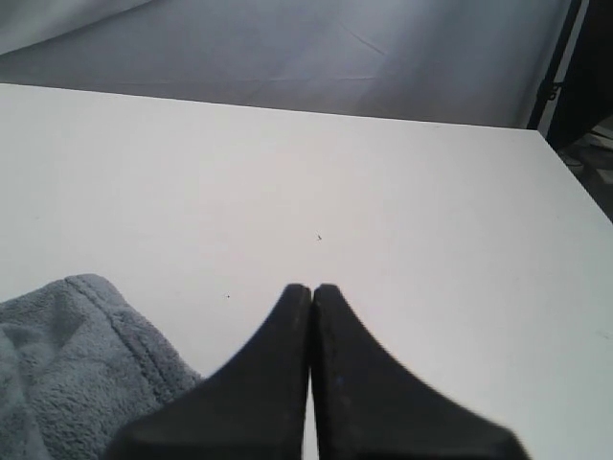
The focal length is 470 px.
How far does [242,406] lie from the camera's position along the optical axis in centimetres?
6.3

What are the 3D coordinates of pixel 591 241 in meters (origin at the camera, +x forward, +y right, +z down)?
(0.467, 0.280, 0.029)

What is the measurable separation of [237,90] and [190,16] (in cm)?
18.2

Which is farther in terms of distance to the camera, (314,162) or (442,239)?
(314,162)

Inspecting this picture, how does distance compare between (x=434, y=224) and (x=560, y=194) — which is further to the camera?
(x=560, y=194)

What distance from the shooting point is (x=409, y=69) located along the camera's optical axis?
1.07 m

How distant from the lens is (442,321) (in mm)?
363

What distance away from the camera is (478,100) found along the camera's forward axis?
110.0 cm

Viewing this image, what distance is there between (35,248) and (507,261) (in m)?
0.41

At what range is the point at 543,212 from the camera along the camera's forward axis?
50.3 cm

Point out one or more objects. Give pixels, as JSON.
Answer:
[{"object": "towel", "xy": [67, 364]}]

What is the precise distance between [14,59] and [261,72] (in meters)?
0.56

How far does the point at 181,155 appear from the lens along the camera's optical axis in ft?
1.78

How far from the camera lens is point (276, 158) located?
554 millimetres

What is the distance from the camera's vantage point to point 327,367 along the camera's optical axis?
0.08 meters

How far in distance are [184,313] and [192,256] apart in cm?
6.5

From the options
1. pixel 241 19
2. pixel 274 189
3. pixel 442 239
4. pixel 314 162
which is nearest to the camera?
pixel 442 239

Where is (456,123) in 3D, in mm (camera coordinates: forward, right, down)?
(1131, 359, -211)
